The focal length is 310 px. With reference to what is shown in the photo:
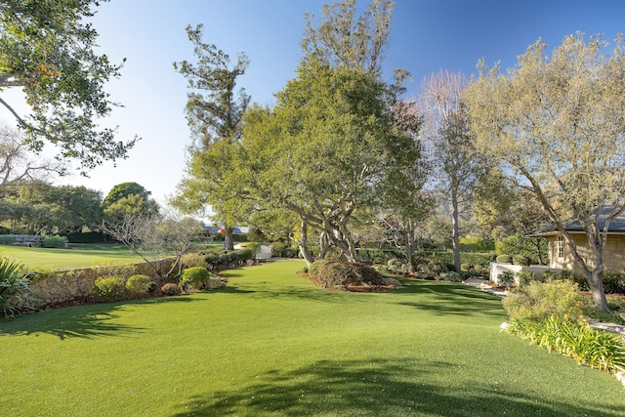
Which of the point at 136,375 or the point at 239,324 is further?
the point at 239,324

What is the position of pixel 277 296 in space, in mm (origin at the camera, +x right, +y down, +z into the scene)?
(-1393, 3531, 12281)

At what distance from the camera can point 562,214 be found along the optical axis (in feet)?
57.1

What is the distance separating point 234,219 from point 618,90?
1662 cm

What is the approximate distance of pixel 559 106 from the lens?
1121cm

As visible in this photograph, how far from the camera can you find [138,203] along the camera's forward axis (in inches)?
1860

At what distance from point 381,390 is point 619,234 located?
1998cm

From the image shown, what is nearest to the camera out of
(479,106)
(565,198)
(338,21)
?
(565,198)

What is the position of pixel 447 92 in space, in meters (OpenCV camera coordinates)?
(9.77, -8.40, 22.09)

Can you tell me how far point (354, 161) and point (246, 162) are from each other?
4743mm

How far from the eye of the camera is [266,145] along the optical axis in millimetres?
13695

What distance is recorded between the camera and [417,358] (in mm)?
5152

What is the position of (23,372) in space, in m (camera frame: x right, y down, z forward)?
(-4.85, 2.76, 5.14)

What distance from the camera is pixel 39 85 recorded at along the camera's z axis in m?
5.17

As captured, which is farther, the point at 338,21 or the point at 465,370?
the point at 338,21

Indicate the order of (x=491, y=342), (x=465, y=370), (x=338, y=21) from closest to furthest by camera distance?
(x=465, y=370) < (x=491, y=342) < (x=338, y=21)

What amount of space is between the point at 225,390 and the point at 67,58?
5.85 m

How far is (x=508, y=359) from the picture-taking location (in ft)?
17.1

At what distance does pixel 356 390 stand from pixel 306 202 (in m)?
8.96

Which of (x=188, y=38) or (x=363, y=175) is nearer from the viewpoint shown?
(x=363, y=175)

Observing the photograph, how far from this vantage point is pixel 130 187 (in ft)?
183

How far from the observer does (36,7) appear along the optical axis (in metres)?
4.30

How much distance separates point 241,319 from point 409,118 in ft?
43.6
